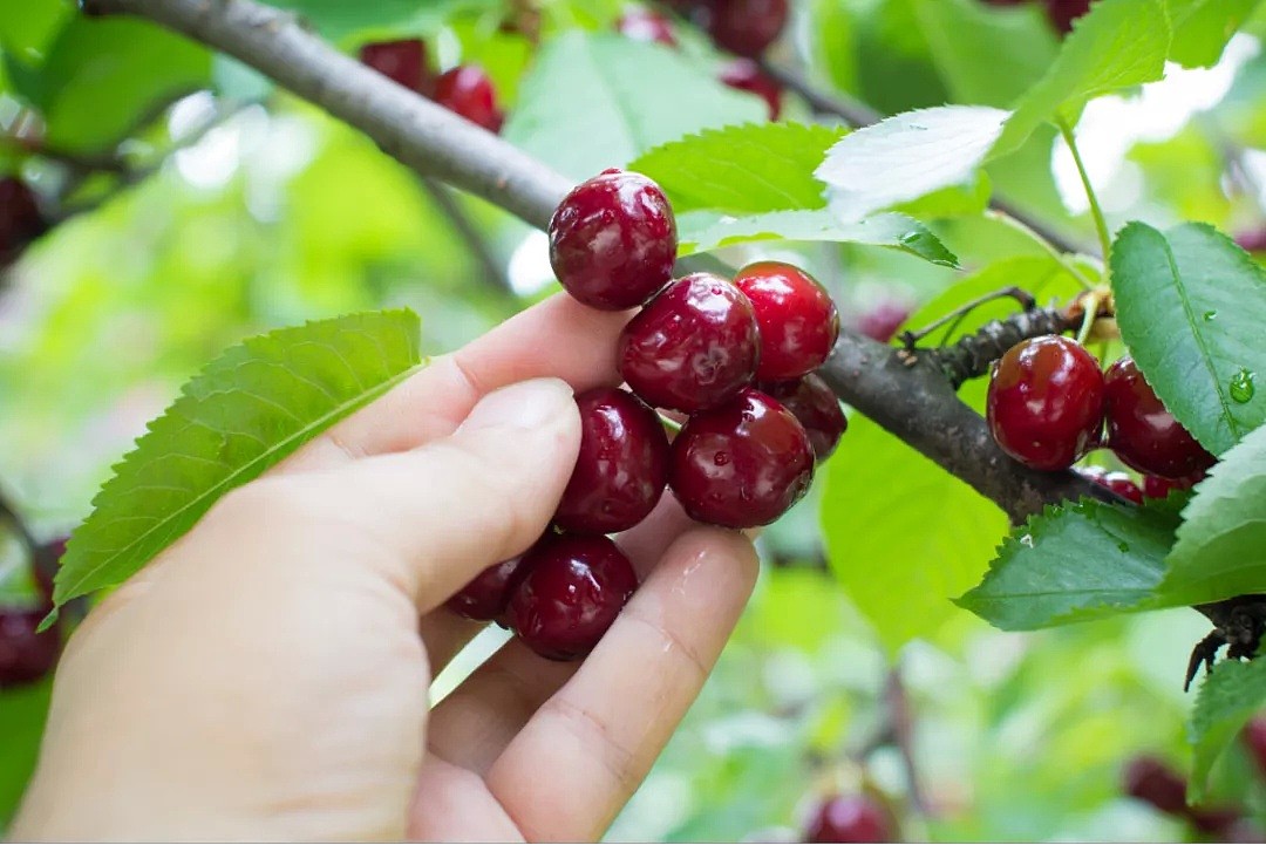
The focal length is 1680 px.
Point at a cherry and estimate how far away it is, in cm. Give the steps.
Position in the image: (614, 464)
Opposite edges: (598, 532), (631, 394)
Apparent size = √((631 − 598)² + (532 − 394)²) = 142 px
Real size ≈ 2.1 cm
Distance = focal length × real size ÷ apparent size = 1680 × 2.1 ÷ 142 = 24.8 cm
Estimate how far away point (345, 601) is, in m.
0.222
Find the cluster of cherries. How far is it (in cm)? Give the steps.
Position in the image: (681, 375)
Opposite edges: (564, 659), (749, 265)
Apparent size = √((749 − 564)² + (659 − 265)²) = 435 px
Real size ≈ 6.4 cm
Distance = focal length × real size ÷ apparent size = 1680 × 6.4 ÷ 435 = 24.7 cm
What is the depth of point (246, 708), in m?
0.214
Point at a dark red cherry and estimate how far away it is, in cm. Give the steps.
Position in the image: (741, 462)
Opposite edges: (673, 491), (807, 434)
Apparent size = √((807 − 673)² + (491 − 434)²) = 146 px
Real size ≈ 2.1 cm
Distance = focal length × real size ÷ apparent size = 1680 × 2.1 ÷ 146 = 24.2 cm
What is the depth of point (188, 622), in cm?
21.9
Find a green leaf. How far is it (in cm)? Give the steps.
Position in the image: (235, 435)
Opposite edges: (58, 574), (409, 312)
Apparent size = √((409 − 58)² + (574 − 312)²) = 438 px
Real size ≈ 6.4 cm
Distance = focal length × real size ÷ apparent size = 1680 × 6.4 ÷ 438 = 24.5 cm
